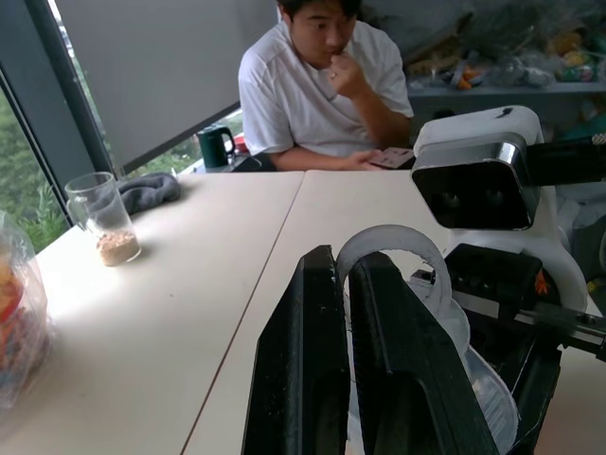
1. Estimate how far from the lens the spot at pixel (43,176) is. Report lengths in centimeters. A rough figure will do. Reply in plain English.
Measured from the camera, the spot at pixel (43,176) is 102 centimeters away.
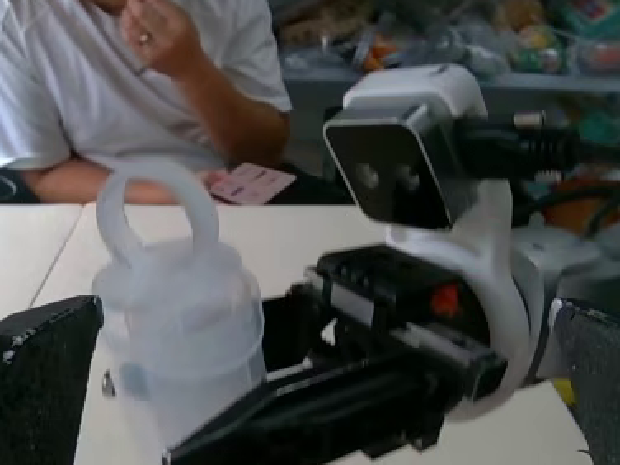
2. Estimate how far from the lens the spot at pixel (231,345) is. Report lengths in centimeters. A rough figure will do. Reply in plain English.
Measured from the camera, the spot at pixel (231,345) is 16 centimeters away.
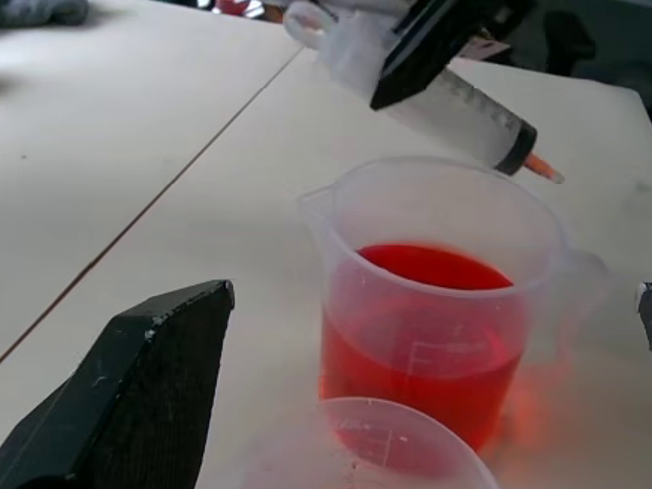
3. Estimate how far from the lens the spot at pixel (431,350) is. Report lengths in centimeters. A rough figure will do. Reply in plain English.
Measured from the camera, the spot at pixel (431,350) is 21 centimeters away.
